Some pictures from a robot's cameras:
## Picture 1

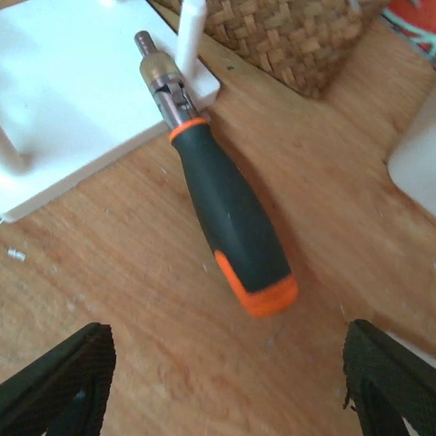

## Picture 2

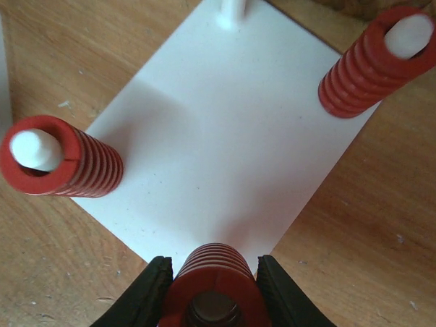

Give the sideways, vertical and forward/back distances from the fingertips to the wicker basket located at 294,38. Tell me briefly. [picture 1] Roughly 3.9 centimeters right, 7.3 centimeters up and 18.2 centimeters forward.
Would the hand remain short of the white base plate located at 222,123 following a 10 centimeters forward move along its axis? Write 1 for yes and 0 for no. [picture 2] 0
